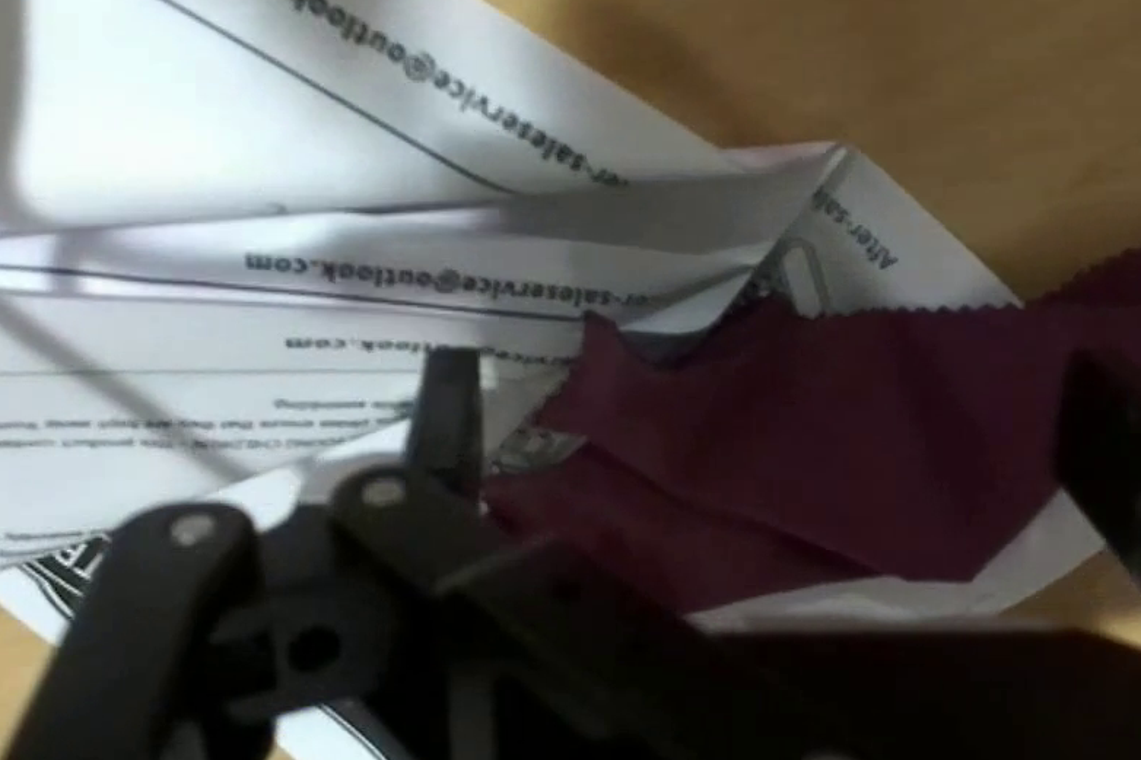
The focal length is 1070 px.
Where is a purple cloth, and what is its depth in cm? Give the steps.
Position in the image: (846, 457)
Endpoints: (842, 314), (884, 574)
Apparent span = sqrt((884 - 842)**2 + (574 - 314)**2) = 263 px
Real span ~ 5.4 cm
Distance from the camera = focal length * real span / apparent span = 1070 * 5.4 / 263 = 22.0 cm
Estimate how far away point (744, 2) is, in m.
0.197
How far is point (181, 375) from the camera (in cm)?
22.2
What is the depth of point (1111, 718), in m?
0.085
